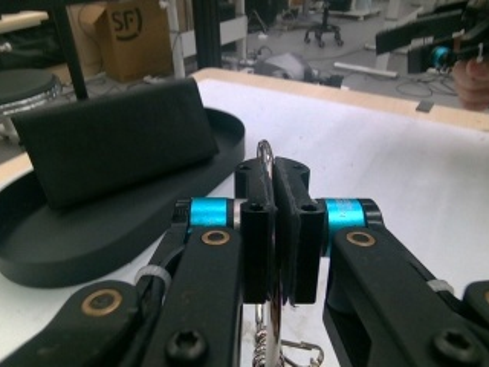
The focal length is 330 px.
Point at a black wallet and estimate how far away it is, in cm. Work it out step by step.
Location: (106, 141)
Edges: (32, 164), (203, 108)
Size in the image = √((203 - 32)² + (164 - 108)²) = 180 px
Physical size ≈ 18.4 cm
Distance from the camera = focal length × physical size / size in the image = 330 × 18.4 / 180 = 33.7 cm
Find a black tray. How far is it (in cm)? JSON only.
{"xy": [52, 248], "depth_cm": 28.5}
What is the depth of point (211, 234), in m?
0.075
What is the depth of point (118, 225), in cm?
30.8
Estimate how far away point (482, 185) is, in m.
0.346
